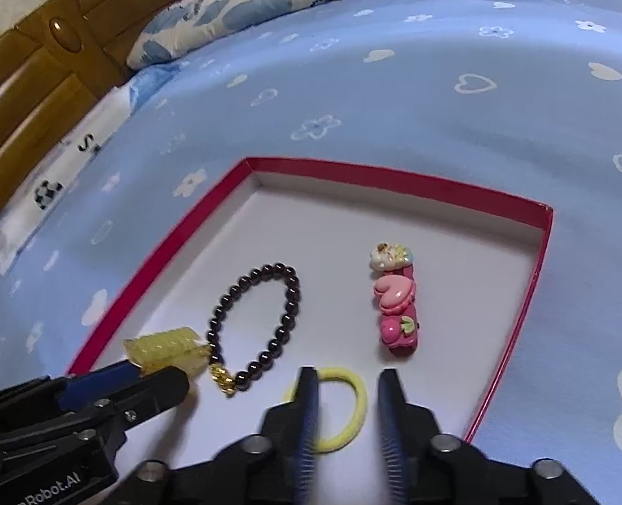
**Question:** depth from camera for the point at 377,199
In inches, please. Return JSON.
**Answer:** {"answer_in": 7.8}

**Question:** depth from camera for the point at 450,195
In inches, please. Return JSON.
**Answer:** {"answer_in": 6.4}

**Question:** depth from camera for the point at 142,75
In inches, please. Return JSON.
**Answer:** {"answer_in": 30.7}

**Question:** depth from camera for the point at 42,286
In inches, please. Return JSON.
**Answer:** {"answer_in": 14.6}

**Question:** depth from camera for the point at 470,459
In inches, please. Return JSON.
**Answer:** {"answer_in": 2.5}

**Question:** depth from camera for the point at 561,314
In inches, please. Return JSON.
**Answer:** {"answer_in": 4.7}

